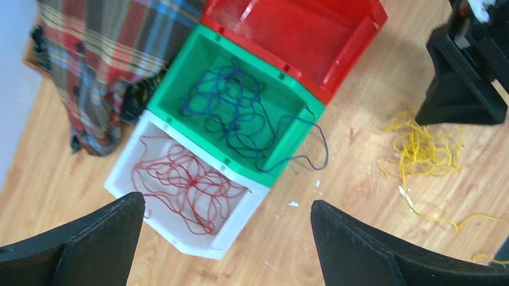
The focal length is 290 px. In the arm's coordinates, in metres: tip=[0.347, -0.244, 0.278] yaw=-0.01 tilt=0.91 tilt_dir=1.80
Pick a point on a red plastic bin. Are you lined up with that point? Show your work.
Red plastic bin: at (309, 35)
Going straight down, the gripper lands at: (285, 180)
Error right in the picture ≈ 0.029 m
Error up in the picture ≈ 0.191 m
Picture right, in the arm's axes = (cos(yaw), sin(yaw)) = (cos(-0.01), sin(-0.01)) = (1.000, -0.010)
Picture up, in the arm's axes = (-sin(yaw), cos(yaw)) = (0.010, 1.000)
Move = error right · picture right + error up · picture up = 0.029 · (1.000, -0.010) + 0.191 · (0.010, 1.000) = (0.031, 0.191) m
New position = tip + move = (0.347, -0.244) + (0.031, 0.191) = (0.378, -0.053) m
Distance to move = √(0.031² + 0.191²) = 0.193 m
Lined up (within 0.02 m)? 0.193 ≥ 0.02, so no
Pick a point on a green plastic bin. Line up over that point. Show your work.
Green plastic bin: at (209, 51)
Going straight down, the gripper lands at: (285, 180)
Error right in the picture ≈ -0.097 m
Error up in the picture ≈ 0.170 m
Picture right, in the arm's axes = (cos(yaw), sin(yaw)) = (cos(-0.01), sin(-0.01)) = (1.000, -0.010)
Picture up, in the arm's axes = (-sin(yaw), cos(yaw)) = (0.010, 1.000)
Move = error right · picture right + error up · picture up = -0.097 · (1.000, -0.010) + 0.170 · (0.010, 1.000) = (-0.095, 0.171) m
New position = tip + move = (0.347, -0.244) + (-0.095, 0.171) = (0.252, -0.073) m
Distance to move = √((-0.095)² + 0.171²) = 0.196 m
Lined up already (within 0.02 m)? 0.196 ≥ 0.02, so no
